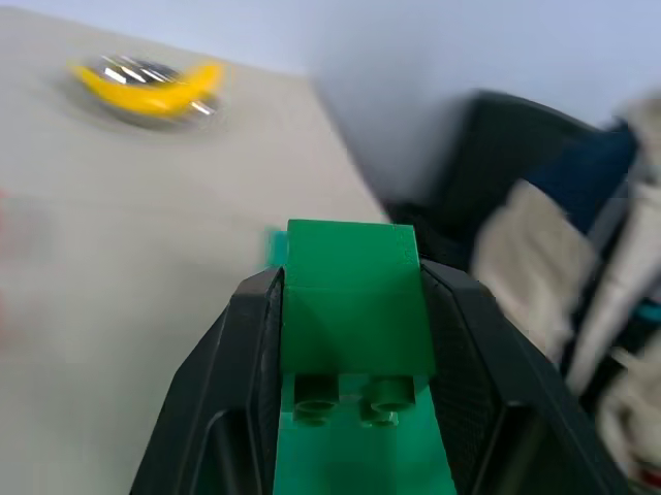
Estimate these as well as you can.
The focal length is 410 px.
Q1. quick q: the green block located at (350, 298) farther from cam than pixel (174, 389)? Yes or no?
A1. yes

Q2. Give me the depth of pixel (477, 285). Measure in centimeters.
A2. 8.1 centimeters

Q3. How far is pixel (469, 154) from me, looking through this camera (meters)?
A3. 0.855 meters

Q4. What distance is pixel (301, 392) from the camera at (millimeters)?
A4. 83 millimeters

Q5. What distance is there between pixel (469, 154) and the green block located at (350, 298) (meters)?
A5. 0.847 meters

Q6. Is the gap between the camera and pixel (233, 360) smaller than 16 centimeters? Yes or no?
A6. yes

